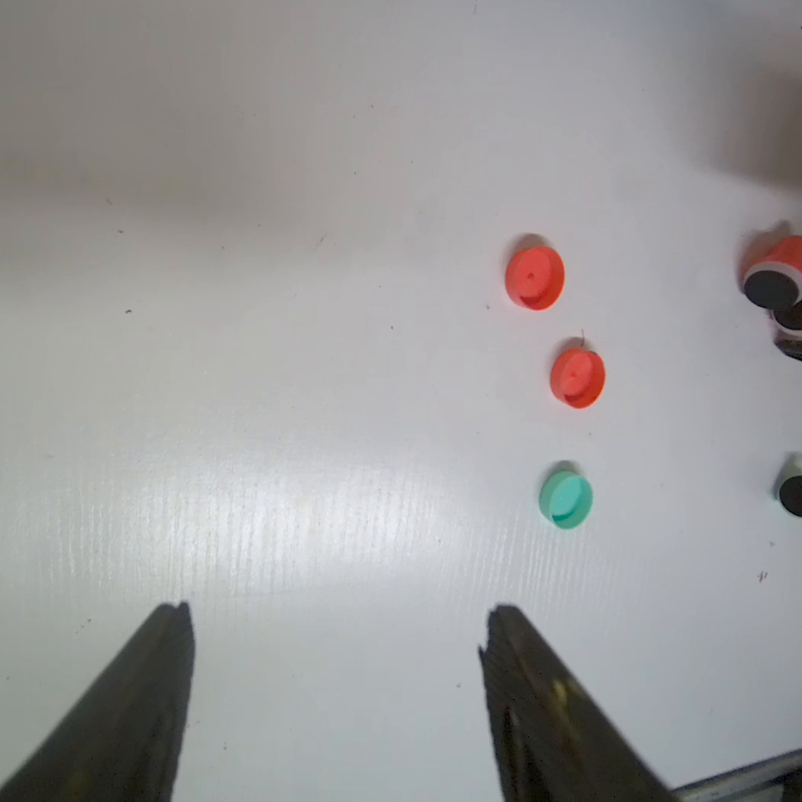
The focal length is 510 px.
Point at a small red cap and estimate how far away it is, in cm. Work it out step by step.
Pixel: (537, 269)
Endpoints: (535, 247), (535, 309)
Size in the image = 309 - 247 = 62 px
True size ≈ 2.6 cm
Depth = focal length × true size / size in the image = 510 × 2.6 / 62 = 21.4 cm
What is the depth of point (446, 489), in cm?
23.5
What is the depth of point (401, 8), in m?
0.19
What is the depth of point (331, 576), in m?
0.22
